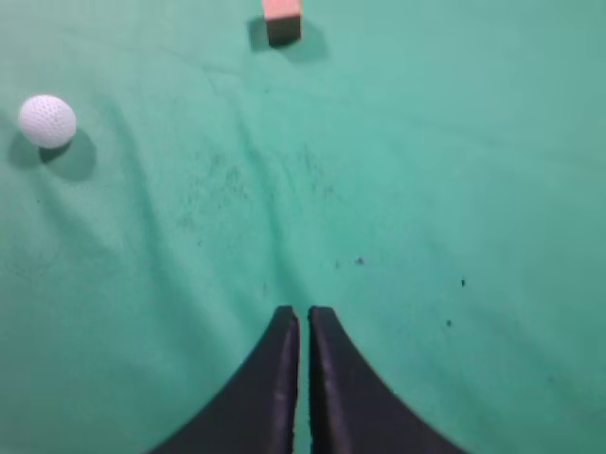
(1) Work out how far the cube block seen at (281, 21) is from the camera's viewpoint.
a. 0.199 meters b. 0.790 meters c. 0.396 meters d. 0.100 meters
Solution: c
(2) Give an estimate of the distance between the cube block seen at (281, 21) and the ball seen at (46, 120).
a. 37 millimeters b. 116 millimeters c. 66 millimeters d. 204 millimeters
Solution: d
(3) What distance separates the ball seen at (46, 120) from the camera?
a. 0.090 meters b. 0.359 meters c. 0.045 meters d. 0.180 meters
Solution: b
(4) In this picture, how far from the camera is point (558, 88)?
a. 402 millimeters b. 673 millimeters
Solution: a
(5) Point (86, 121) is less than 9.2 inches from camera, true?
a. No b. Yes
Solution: a
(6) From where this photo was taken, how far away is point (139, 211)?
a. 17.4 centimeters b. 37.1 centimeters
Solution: b
